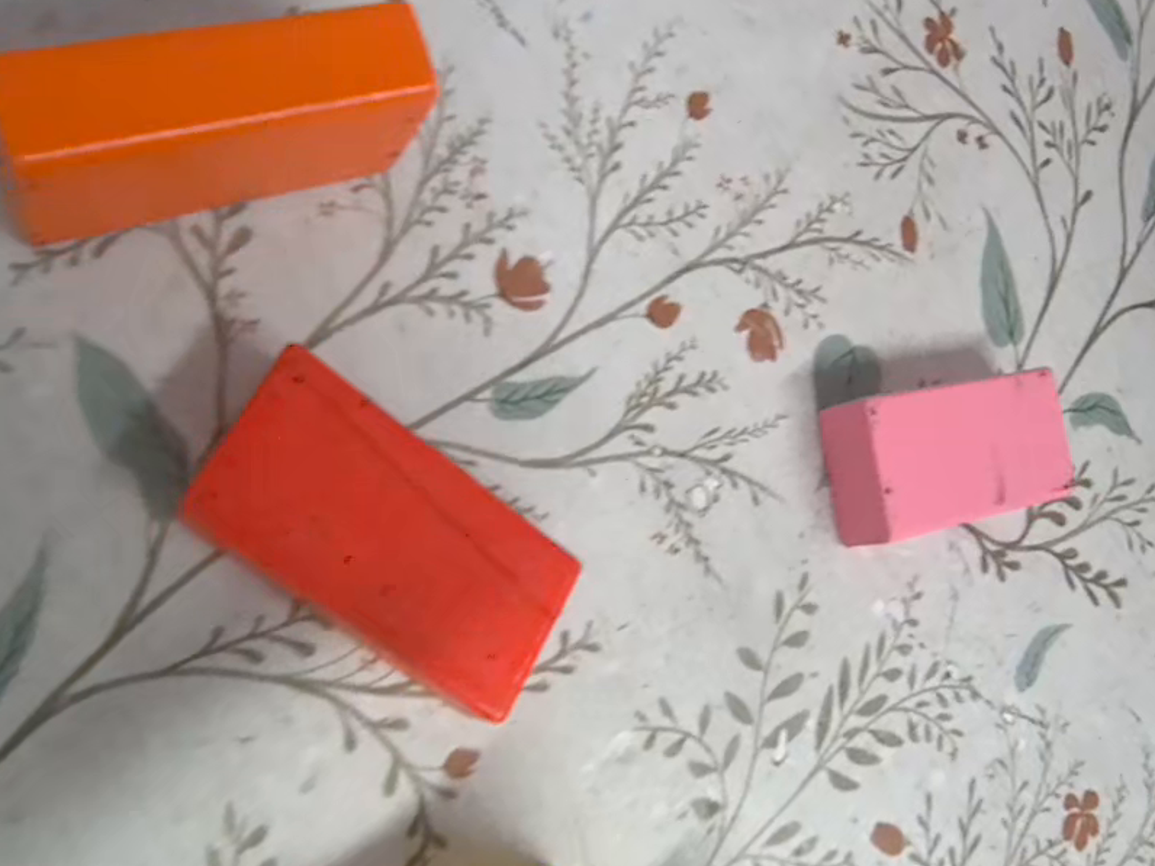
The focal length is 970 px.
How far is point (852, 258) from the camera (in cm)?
22.3
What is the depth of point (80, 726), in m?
0.142
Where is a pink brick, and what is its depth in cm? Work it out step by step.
Position in the image: (942, 457)
Opposite edges: (935, 389), (960, 524)
Size in pixels = sqrt((960 - 935)^2 + (524 - 389)^2) = 137 px
True size ≈ 2.8 cm
Depth = focal length * true size / size in pixels = 970 * 2.8 / 137 = 19.8 cm
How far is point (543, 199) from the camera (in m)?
0.188
